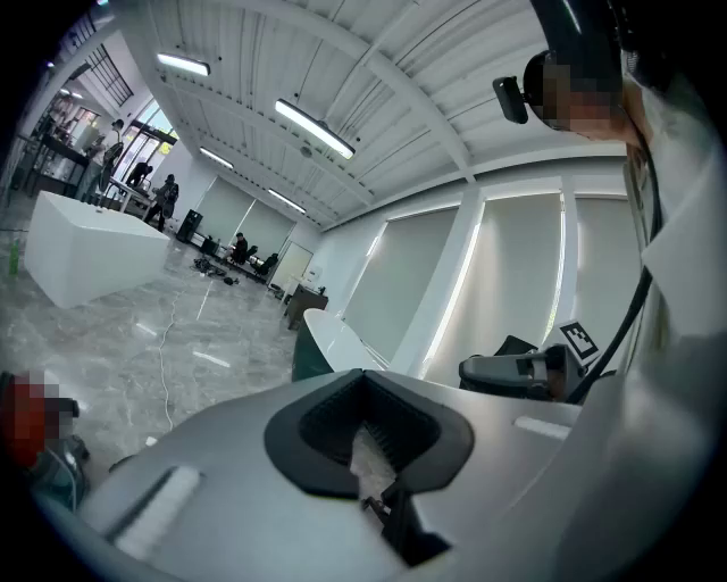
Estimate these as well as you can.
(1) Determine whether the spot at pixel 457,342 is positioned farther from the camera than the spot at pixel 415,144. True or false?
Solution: false
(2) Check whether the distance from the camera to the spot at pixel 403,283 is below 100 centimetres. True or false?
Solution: false
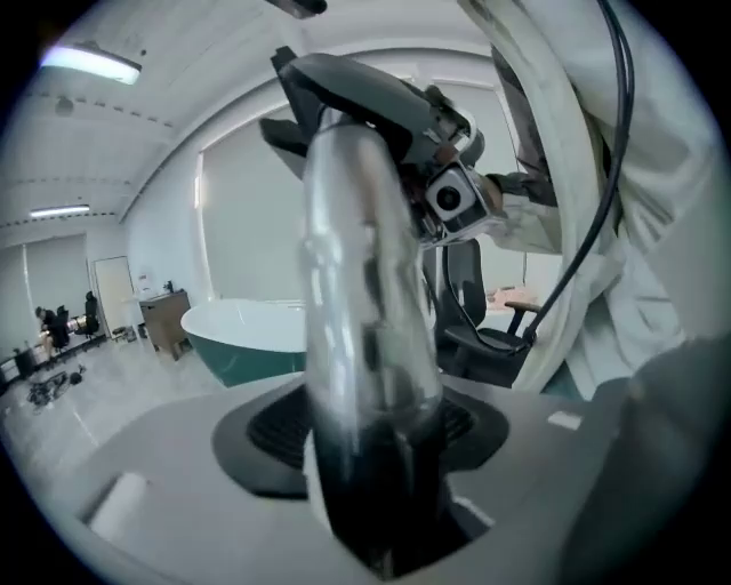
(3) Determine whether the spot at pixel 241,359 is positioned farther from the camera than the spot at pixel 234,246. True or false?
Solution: false
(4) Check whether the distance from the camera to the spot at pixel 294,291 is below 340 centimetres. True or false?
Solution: true
